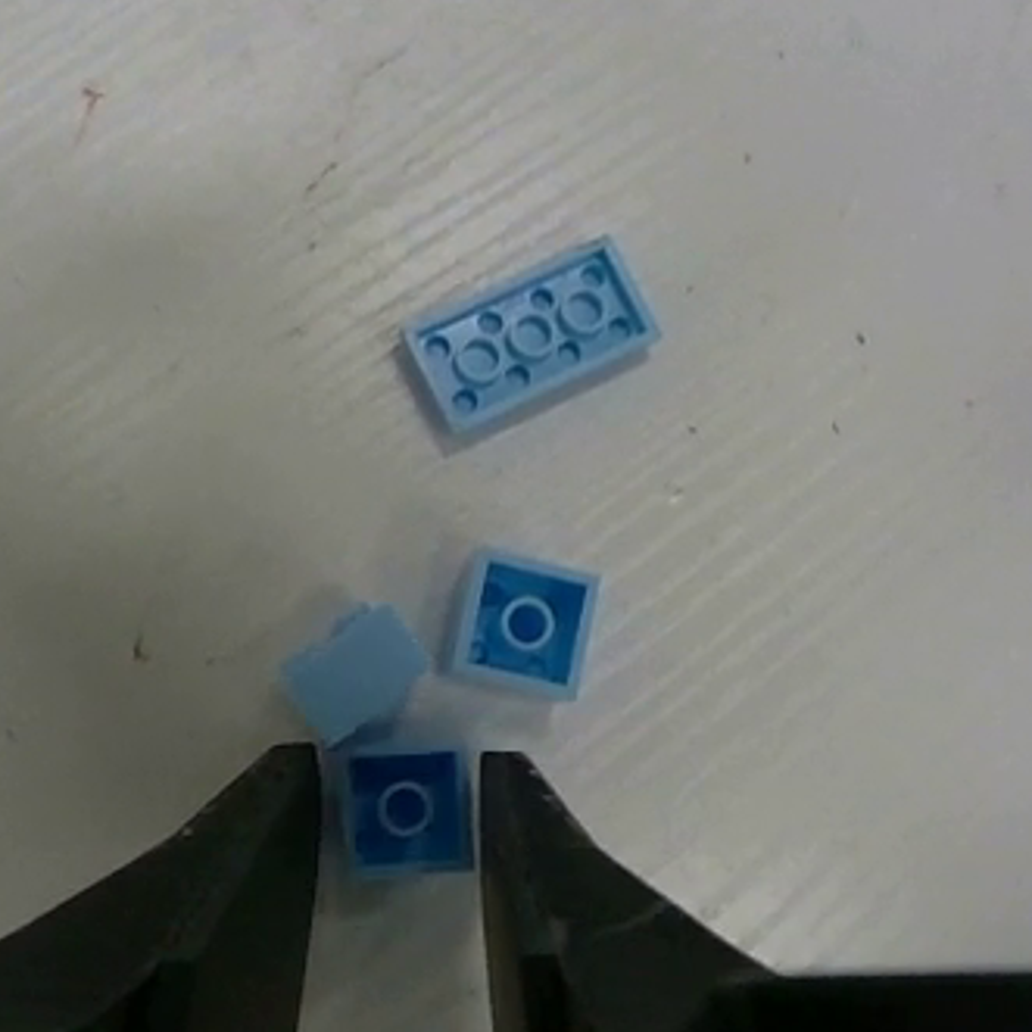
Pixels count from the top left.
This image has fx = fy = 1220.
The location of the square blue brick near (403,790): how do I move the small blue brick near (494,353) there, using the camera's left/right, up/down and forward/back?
0.4 in left, 2.2 in down and 0.5 in back

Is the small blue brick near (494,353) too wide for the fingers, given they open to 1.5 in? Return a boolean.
false

